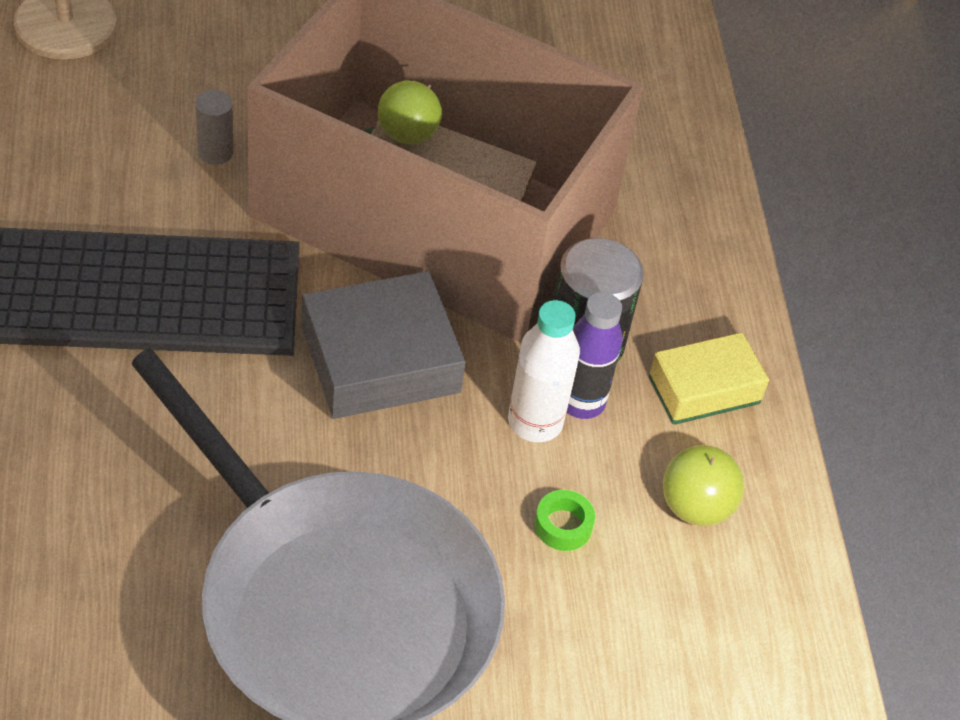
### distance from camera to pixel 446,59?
approximately 168 centimetres

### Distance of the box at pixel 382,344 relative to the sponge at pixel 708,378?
approximately 29 centimetres

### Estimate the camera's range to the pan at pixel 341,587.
approximately 143 centimetres

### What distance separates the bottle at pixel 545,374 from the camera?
approximately 147 centimetres

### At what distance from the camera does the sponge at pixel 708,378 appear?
approximately 156 centimetres

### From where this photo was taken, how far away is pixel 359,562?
approximately 145 centimetres

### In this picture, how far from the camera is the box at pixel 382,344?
approximately 154 centimetres

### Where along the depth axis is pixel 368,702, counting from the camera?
approximately 137 centimetres

